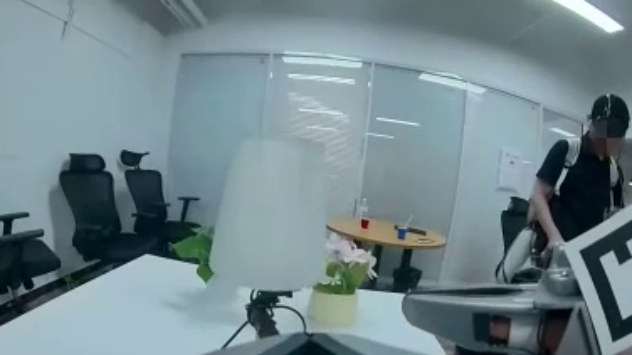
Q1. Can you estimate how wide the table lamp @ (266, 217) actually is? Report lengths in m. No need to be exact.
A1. around 0.13 m

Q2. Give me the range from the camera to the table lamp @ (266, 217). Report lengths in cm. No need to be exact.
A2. around 27 cm

